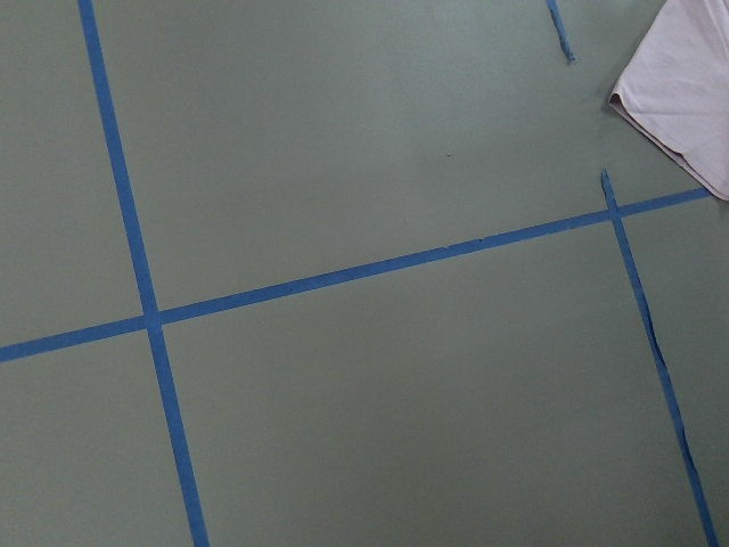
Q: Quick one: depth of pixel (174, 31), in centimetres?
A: 42 cm.
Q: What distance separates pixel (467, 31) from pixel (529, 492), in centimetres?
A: 40 cm.
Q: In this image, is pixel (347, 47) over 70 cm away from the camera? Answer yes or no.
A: No.
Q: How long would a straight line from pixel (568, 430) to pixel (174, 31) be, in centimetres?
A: 45 cm.
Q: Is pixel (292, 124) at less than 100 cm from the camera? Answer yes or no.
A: Yes.
